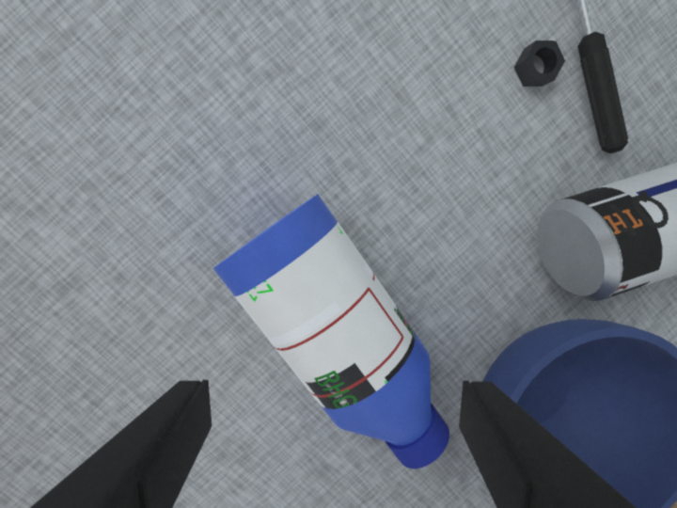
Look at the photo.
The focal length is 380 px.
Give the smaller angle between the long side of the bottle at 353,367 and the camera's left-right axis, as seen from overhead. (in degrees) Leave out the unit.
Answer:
55
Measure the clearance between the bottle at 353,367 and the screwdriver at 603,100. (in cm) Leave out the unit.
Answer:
14.6
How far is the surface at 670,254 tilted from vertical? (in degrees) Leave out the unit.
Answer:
75
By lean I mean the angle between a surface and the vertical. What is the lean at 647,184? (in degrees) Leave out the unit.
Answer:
26
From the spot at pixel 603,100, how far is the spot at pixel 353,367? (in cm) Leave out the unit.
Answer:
18.9
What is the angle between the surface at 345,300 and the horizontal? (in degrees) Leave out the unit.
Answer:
23
